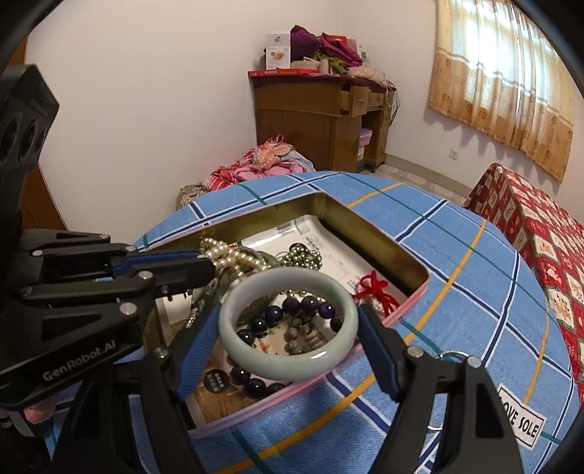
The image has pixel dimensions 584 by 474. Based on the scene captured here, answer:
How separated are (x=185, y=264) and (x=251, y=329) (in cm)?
7.2

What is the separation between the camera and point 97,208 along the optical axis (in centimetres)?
73.5

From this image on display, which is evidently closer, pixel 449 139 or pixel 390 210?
pixel 390 210

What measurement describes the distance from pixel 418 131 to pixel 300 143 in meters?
1.270

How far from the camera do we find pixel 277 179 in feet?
1.068

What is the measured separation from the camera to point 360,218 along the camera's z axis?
0.196 metres

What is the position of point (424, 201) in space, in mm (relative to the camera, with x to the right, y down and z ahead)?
(209, -71, 284)

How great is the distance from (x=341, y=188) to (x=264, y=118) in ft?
3.750

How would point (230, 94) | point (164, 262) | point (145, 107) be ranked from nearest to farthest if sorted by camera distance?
1. point (164, 262)
2. point (145, 107)
3. point (230, 94)

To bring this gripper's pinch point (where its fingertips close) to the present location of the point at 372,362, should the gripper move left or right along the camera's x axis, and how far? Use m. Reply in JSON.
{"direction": "right", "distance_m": 0.036}

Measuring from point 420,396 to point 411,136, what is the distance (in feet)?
7.239

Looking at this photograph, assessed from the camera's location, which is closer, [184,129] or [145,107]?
[145,107]

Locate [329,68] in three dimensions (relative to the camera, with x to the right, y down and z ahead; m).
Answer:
(0.249, -1.013, 0.937)

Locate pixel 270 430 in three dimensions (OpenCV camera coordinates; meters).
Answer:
(-0.009, 0.115, 0.107)

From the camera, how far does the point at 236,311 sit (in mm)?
112

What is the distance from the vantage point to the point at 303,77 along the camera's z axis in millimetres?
881

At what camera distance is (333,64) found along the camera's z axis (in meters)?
0.986

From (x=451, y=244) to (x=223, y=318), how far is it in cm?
26.2

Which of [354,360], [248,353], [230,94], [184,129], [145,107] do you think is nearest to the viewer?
[248,353]

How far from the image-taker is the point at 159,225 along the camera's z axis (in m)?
0.254

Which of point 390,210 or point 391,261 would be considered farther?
point 390,210

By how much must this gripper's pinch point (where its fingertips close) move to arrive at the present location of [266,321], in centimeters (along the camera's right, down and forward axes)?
(-1.5, 1.7, 3.0)

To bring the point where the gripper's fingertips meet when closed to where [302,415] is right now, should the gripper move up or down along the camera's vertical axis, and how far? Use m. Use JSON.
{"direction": "down", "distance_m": 0.071}

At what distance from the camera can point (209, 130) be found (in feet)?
3.385

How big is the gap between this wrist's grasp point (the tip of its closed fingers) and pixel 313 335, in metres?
0.045

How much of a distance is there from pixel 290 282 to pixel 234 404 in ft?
0.298

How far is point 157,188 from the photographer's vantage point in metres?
0.965
